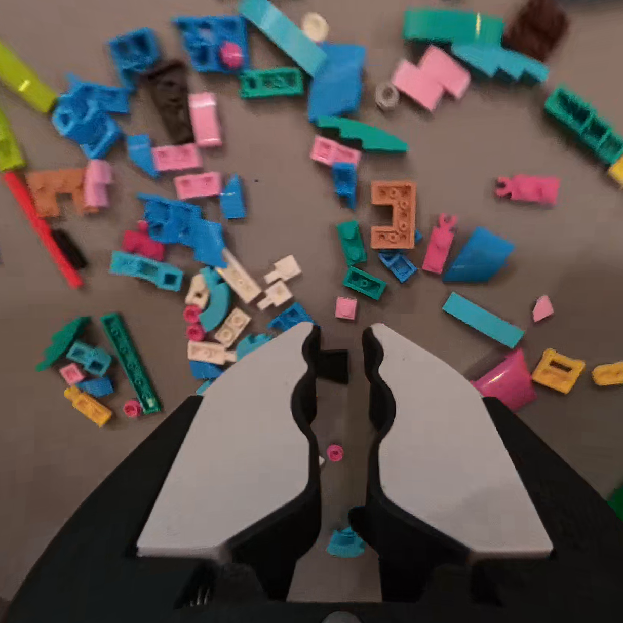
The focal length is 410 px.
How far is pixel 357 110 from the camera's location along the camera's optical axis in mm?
152

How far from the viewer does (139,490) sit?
0.238 feet

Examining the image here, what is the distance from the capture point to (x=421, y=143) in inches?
6.08

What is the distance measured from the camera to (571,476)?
0.225 ft

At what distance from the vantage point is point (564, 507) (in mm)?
63

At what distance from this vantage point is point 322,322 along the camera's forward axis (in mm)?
175

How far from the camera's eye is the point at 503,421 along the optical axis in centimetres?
8.3

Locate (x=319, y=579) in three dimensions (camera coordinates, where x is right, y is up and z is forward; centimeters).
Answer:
(0.5, -14.7, 20.8)

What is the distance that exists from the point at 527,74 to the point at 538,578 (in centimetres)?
15.2

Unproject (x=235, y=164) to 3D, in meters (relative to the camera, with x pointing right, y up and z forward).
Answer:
(-0.028, 0.055, 0.166)

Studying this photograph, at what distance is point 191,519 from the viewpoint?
2.61 inches

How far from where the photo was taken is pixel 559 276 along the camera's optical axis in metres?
0.157

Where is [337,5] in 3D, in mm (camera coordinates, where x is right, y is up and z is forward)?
(10, 102, 150)

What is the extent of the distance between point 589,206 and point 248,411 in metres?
0.147

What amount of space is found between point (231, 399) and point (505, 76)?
0.139 m
